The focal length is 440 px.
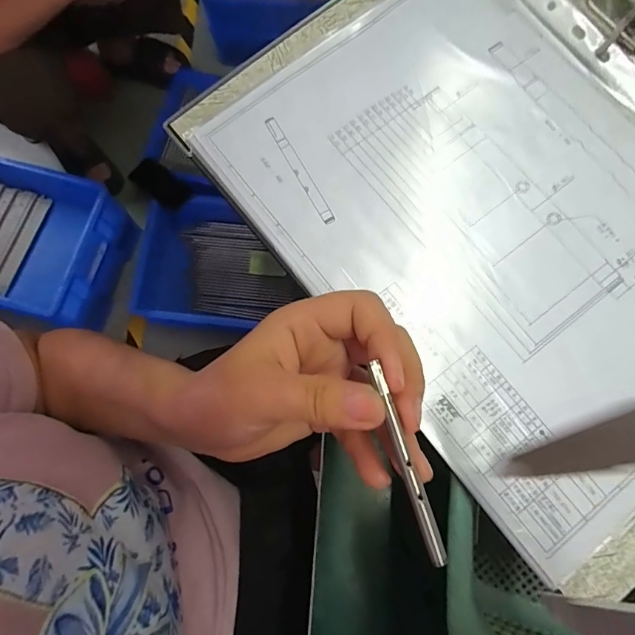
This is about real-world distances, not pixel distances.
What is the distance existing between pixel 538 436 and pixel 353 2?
280 millimetres

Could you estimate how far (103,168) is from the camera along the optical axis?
105.1 centimetres

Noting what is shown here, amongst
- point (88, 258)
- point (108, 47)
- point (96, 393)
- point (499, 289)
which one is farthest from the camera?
point (108, 47)

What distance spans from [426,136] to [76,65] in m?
1.166

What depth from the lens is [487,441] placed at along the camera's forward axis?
0.218m

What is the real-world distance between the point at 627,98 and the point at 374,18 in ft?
0.518

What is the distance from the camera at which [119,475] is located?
0.265 m

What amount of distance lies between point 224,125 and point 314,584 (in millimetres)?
294

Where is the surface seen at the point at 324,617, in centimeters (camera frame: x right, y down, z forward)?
(0.4, 19.0, 27.7)

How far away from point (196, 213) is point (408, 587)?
0.949m

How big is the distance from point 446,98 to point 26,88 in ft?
2.989

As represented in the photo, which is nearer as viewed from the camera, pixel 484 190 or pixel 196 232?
pixel 484 190

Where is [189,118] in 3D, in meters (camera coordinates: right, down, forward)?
(-0.078, -0.121, 0.265)

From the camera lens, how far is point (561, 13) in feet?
0.865

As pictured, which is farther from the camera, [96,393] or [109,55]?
[109,55]

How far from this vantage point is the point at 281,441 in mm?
220

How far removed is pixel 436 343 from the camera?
229mm

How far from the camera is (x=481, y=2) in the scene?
0.269 meters

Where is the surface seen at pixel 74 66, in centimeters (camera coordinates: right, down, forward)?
(-59.9, -61.8, 107.5)

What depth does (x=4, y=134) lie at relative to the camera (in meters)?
1.066

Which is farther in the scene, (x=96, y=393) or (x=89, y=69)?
(x=89, y=69)

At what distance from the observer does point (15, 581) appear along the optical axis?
18.8cm

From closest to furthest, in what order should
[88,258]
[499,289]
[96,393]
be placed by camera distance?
[499,289], [96,393], [88,258]
